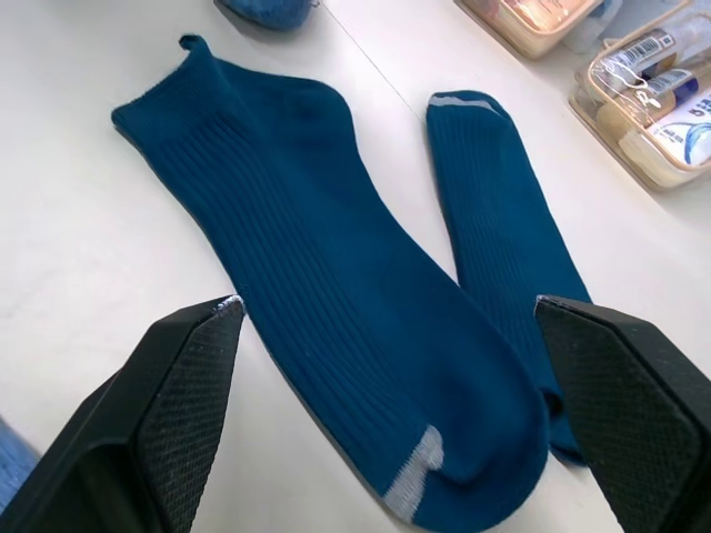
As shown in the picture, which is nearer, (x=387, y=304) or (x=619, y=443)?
(x=619, y=443)

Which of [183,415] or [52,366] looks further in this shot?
[52,366]

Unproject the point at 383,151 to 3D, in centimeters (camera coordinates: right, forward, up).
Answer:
(1.5, 21.8, 5.7)

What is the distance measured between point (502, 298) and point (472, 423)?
6.3 centimetres

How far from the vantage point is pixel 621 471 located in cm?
7.1

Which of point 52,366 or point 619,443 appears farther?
point 52,366

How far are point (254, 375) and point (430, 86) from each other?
22.2 centimetres

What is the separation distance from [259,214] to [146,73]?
8.0 centimetres

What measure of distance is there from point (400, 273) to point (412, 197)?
0.052 m

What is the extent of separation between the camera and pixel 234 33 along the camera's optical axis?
8.46 inches

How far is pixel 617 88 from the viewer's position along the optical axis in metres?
0.344

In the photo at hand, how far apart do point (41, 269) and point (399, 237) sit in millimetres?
125

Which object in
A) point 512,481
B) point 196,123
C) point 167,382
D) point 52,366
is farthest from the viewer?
point 196,123

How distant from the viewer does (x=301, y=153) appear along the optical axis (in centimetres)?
18.5

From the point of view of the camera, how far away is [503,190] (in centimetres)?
23.0

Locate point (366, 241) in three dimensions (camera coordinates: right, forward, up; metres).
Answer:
(0.005, 0.174, 0.009)

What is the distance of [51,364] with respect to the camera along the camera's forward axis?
4.35 inches

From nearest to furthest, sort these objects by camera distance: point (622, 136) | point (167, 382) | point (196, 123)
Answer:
point (167, 382) < point (196, 123) < point (622, 136)

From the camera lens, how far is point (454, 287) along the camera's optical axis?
0.576 ft

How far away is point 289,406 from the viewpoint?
130 mm

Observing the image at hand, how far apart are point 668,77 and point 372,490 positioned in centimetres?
38.5

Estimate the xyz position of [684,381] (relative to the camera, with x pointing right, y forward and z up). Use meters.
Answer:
(0.049, 0.062, -0.017)

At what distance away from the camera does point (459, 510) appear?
133mm
